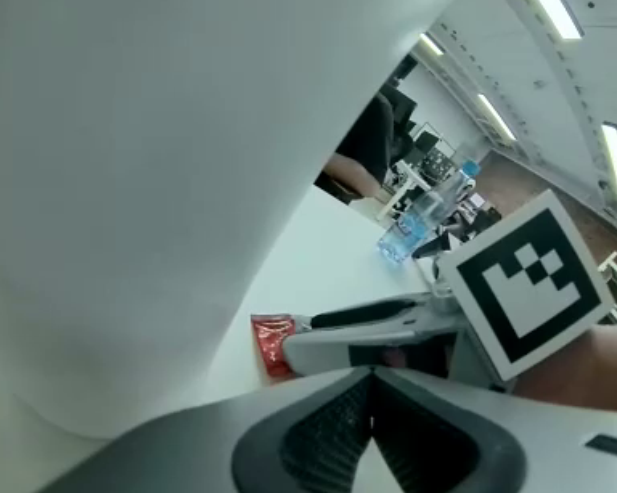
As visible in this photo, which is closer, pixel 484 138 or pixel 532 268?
pixel 532 268

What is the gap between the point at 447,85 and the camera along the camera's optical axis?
3.75 metres

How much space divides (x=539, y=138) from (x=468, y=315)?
554.9 centimetres

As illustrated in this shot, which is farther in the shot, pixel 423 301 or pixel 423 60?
pixel 423 60

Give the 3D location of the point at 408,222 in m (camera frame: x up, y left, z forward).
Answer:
(0.044, -0.177, 0.406)

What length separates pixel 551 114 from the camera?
2.19 m

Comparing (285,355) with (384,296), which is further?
(384,296)

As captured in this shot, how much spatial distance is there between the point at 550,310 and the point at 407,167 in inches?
122.69

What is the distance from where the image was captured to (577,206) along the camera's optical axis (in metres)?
2.56

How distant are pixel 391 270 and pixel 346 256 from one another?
4.21 inches

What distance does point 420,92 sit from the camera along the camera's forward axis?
396.1cm

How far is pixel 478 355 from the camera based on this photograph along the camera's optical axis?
0.299 feet

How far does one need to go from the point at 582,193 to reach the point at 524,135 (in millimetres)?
1614

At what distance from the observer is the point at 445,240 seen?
17.13 inches

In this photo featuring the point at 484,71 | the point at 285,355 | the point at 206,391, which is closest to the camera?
the point at 206,391

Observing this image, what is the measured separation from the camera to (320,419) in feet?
0.25

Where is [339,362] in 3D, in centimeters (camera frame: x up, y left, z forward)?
(-7.3, -1.7, 14.4)

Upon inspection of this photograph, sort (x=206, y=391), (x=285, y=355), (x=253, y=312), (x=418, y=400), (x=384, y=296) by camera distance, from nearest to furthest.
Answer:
(x=418, y=400)
(x=206, y=391)
(x=285, y=355)
(x=253, y=312)
(x=384, y=296)

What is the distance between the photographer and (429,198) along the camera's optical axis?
0.39 metres

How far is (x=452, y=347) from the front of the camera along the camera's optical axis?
0.10 meters

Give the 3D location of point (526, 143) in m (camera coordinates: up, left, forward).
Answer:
(2.134, -4.154, 3.361)

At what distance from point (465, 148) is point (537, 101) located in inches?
76.55

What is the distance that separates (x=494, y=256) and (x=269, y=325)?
0.571 feet
